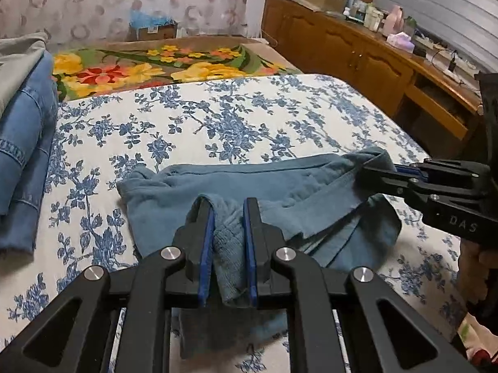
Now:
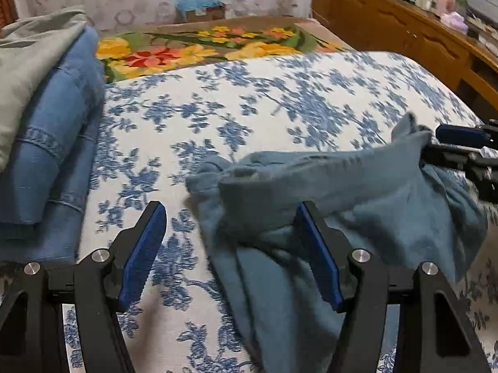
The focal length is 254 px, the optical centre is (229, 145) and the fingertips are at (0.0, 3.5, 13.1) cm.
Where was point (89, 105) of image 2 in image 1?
[44, 122]
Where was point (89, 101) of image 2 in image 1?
[44, 119]
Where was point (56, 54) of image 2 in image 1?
[20, 78]
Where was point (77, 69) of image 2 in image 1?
[36, 91]
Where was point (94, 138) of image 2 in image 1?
[47, 151]
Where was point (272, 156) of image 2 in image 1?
[188, 168]
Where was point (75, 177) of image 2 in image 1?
[33, 182]
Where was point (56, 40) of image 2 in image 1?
[21, 65]
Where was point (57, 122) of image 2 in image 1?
[21, 136]
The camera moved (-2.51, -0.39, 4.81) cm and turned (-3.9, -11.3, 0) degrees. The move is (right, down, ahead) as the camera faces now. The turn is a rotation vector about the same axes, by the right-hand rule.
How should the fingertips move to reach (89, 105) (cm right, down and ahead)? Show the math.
Same point in image 1: (44, 122)
Lens distortion: too large to triangulate
Estimated depth: about 19.8 cm
Right of the camera: about -12.4 cm
Down from the camera: about -3.6 cm
From the fingertips = (right, down, depth) - fingertips = (-12.4, -3.6, 19.8) - (0.0, 3.5, 13.1) = (-12.4, -7.1, 6.7) cm
Between the fingers? no
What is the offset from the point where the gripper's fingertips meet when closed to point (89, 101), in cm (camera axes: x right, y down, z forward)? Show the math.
Same point in image 1: (44, 119)
Lens distortion: too large to triangulate
Estimated depth: about 19.7 cm
Right of the camera: about -12.4 cm
Down from the camera: about -3.9 cm
From the fingertips = (right, down, depth) - fingertips = (-12.4, -3.9, 19.7) - (0.0, 3.5, 13.1) = (-12.4, -7.4, 6.6) cm
Between the fingers? no
